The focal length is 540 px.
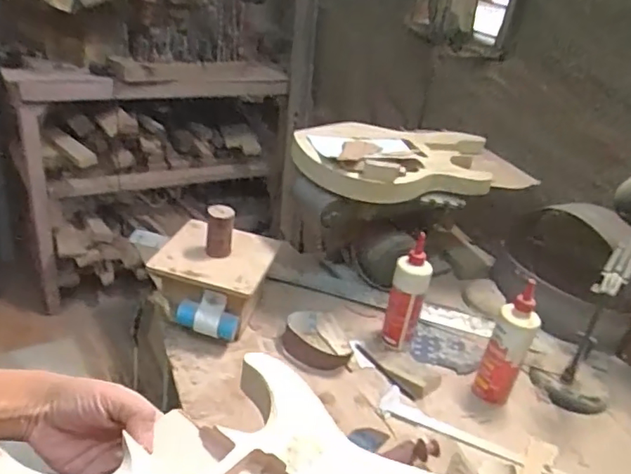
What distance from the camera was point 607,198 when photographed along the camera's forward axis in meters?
1.215

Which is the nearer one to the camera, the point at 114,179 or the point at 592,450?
the point at 592,450

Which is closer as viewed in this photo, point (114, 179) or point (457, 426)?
point (457, 426)

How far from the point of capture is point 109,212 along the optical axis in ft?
6.646

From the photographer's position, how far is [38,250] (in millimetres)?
1854

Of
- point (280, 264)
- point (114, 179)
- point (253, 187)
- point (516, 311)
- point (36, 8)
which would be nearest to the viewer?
point (516, 311)

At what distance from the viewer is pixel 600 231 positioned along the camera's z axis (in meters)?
1.195

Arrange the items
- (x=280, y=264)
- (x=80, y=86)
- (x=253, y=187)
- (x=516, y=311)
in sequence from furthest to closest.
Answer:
(x=253, y=187)
(x=80, y=86)
(x=280, y=264)
(x=516, y=311)

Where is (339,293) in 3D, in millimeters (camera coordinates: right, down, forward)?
(53, 124, 1192)

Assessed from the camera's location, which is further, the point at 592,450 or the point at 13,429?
the point at 592,450

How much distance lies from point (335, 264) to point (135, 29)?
3.598ft

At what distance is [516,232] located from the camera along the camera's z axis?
4.576 ft

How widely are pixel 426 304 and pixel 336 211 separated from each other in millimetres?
323

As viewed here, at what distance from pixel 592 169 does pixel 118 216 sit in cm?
159.1

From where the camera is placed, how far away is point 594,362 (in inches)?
43.06

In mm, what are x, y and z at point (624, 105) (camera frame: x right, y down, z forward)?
(688, -294, 1213)

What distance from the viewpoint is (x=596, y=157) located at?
1216mm

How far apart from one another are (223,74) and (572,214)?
3.942ft

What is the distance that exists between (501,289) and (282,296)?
20.14 inches

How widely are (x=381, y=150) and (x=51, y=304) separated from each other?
1462 mm

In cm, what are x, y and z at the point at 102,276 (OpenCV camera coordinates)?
(-79.0, 14.7, 201.6)

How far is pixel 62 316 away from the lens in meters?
2.033

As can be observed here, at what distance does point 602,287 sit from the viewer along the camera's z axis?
0.860 meters
